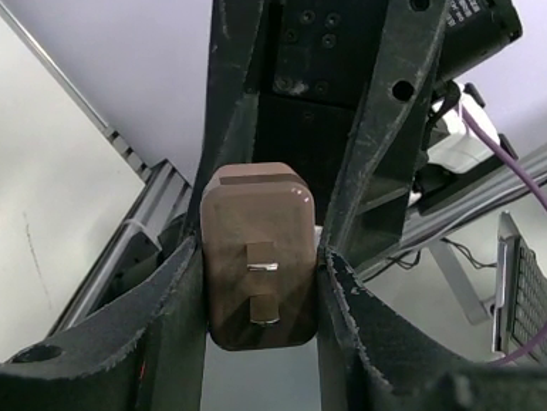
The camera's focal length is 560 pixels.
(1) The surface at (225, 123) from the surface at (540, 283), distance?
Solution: Straight line: 68.7 centimetres.
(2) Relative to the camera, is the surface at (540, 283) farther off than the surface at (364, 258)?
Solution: yes
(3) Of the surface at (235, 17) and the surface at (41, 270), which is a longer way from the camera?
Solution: My answer is the surface at (41, 270).
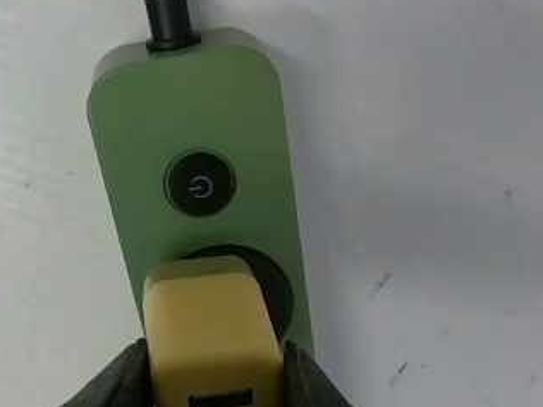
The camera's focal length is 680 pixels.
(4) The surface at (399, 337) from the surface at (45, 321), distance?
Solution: Straight line: 11.4 centimetres.
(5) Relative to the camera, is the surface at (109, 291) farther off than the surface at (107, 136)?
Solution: yes
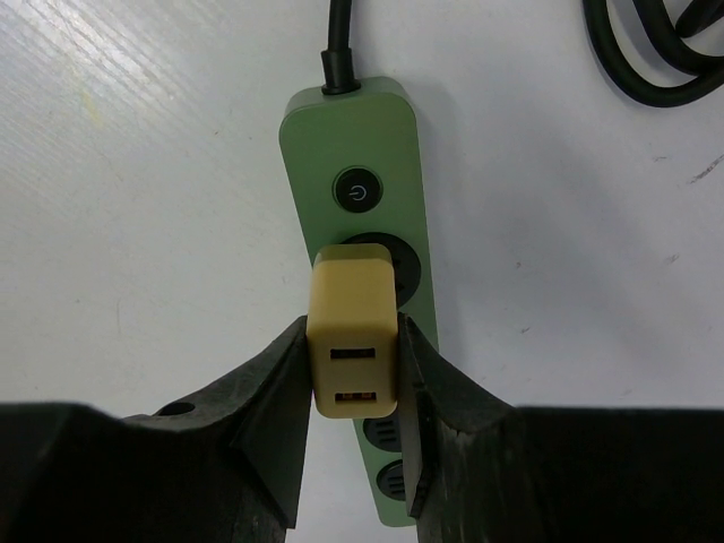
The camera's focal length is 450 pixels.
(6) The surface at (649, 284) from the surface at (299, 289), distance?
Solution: Straight line: 16.8 centimetres.
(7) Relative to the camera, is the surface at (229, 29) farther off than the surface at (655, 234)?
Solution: no
